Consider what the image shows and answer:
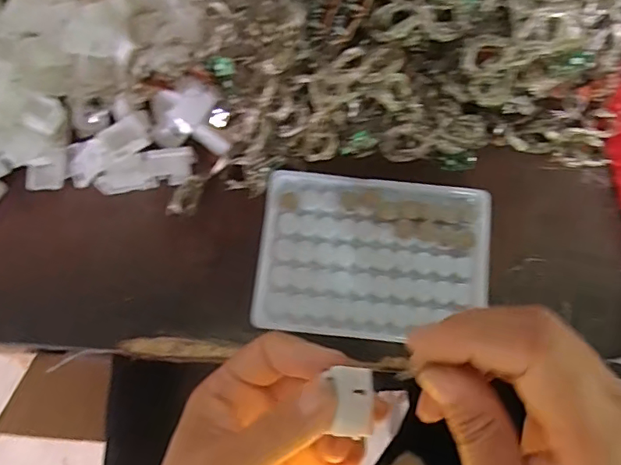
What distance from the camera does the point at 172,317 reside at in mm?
317

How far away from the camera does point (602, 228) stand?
321 millimetres

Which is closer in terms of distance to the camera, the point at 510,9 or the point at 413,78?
the point at 510,9

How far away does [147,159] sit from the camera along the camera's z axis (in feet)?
1.060

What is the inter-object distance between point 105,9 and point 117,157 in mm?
85

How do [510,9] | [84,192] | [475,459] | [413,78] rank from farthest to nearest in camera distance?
1. [84,192]
2. [413,78]
3. [510,9]
4. [475,459]

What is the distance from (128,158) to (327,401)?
0.201 m

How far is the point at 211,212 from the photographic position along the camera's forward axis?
32.5cm

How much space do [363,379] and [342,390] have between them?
0.013 m

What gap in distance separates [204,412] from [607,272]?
0.249 metres

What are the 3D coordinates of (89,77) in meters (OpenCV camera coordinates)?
(-0.141, -0.099, 0.328)

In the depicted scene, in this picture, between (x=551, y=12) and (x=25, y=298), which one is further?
(x=25, y=298)

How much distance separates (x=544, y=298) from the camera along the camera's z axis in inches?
12.29

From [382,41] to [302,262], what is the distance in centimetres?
13.1

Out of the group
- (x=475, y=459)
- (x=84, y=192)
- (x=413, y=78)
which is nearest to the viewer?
(x=475, y=459)

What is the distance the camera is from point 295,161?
32.7 centimetres

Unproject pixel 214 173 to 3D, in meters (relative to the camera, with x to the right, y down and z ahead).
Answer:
(-0.061, -0.037, 0.327)

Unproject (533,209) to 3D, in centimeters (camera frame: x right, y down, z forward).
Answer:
(14.3, -1.5, 33.0)

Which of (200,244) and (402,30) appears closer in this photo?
(402,30)

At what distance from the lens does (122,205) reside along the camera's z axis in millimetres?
331

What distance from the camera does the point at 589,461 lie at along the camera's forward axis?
0.160 m

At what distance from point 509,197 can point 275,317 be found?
17.0 centimetres

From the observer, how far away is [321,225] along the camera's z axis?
0.307 m
